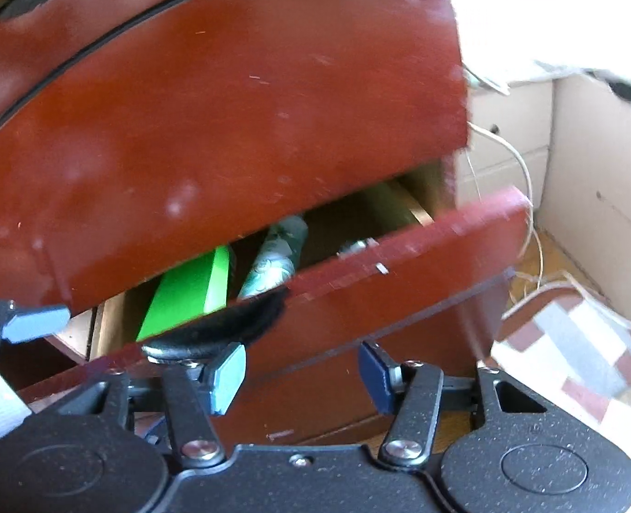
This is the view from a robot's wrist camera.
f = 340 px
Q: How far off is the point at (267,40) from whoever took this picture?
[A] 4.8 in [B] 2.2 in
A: [A] 4.8 in
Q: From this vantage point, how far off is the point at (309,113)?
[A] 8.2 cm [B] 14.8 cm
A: [B] 14.8 cm
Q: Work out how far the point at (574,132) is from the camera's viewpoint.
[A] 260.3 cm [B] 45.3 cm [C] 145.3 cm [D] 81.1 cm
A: [B] 45.3 cm
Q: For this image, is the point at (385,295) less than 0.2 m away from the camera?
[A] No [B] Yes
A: [B] Yes
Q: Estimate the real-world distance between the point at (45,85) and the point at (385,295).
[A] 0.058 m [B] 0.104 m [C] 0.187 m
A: [C] 0.187 m
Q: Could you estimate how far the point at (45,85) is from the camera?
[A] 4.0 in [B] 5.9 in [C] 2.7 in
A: [A] 4.0 in
